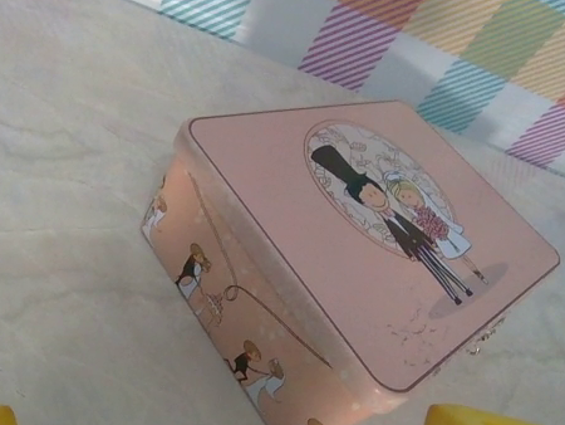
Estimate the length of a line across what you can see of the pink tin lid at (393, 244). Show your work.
Real size ≈ 17.1 cm
Edge pixels: (282, 110), (470, 338)
Size in pixels = √((470 − 282)² + (338 − 110)²) = 296 px
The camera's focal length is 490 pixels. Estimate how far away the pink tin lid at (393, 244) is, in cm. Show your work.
Depth = focal length × real size ÷ size in pixels = 490 × 17.1 ÷ 296 = 28.3 cm
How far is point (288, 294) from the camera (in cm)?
23.3
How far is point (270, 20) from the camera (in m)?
0.540
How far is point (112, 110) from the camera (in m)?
0.385
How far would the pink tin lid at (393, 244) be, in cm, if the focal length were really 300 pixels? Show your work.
Depth = focal length × real size ÷ size in pixels = 300 × 17.1 ÷ 296 = 17.3 cm
